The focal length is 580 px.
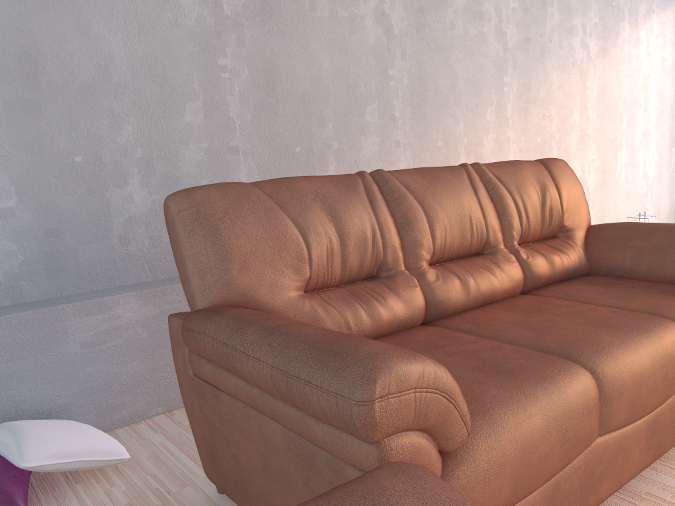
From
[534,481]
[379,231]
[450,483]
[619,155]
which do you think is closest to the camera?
[450,483]

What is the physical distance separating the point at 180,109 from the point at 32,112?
59cm

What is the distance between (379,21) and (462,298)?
1.85m

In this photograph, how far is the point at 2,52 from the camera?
83.5 inches

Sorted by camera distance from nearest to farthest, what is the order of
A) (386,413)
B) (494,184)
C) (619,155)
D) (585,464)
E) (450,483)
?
(386,413) → (450,483) → (585,464) → (494,184) → (619,155)

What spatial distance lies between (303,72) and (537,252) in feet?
4.71

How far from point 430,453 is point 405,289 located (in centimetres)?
85

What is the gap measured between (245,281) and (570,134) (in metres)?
3.63

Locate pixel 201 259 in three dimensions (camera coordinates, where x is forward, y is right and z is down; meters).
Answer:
(1.62, -0.38, 0.02)

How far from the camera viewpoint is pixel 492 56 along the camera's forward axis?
381cm

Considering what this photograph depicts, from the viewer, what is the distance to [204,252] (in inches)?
63.7

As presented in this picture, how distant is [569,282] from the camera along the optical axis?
7.94 ft

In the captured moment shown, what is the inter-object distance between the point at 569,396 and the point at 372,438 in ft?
2.10

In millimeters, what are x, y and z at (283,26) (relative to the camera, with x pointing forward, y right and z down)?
(2832, -260, -1100)

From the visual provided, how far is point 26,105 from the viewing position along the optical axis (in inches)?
86.0

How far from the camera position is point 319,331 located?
1.24m

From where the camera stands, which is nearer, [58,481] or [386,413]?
[386,413]

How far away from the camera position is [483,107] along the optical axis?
12.5ft

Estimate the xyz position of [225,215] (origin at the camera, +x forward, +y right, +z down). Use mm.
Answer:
(1658, -317, -106)

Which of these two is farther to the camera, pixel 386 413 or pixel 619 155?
pixel 619 155

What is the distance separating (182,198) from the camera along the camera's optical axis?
65.5 inches

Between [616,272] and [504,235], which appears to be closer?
[504,235]

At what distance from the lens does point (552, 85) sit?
14.0ft
